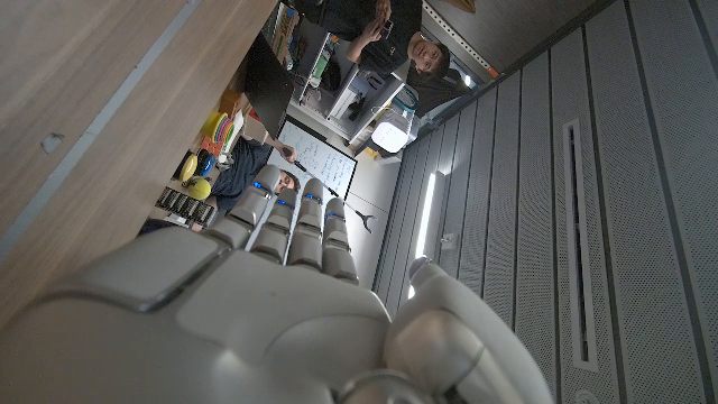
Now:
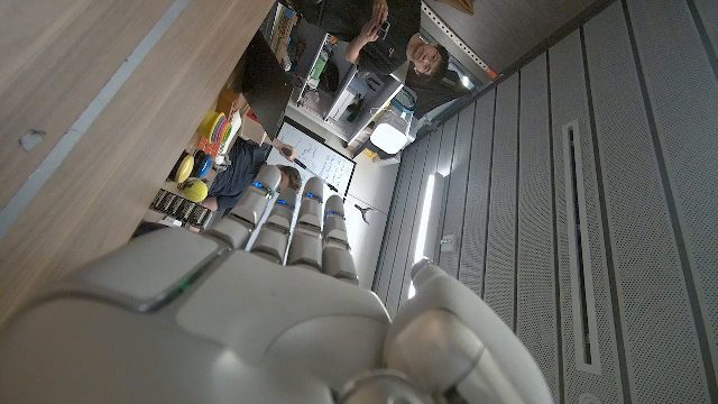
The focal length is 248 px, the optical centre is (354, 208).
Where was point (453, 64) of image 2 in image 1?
[455, 63]
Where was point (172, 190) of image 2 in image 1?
[176, 188]
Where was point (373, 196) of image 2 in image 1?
[374, 195]
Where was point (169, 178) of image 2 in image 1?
[174, 177]
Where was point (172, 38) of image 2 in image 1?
[177, 45]
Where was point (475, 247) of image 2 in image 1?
[475, 245]
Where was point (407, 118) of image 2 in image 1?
[409, 117]
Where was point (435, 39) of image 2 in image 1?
[436, 37]
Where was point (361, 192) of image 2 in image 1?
[362, 190]
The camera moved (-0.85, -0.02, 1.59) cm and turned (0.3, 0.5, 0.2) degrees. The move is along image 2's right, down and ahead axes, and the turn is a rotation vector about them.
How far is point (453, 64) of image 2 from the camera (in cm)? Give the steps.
Same point in image 1: (455, 63)
Lens distortion: small, but non-square pixels can throw off triangulation
Depth ~ 222.4 cm
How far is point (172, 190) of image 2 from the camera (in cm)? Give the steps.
Same point in image 1: (176, 188)
Lens distortion: small
With the camera's turn undone = (176, 188) rotated by (-0.3, -0.5, -0.2) degrees = (173, 190)
Shift in x = 173 - 172 = 1 px, too small to triangulate
Depth ~ 70.1 cm
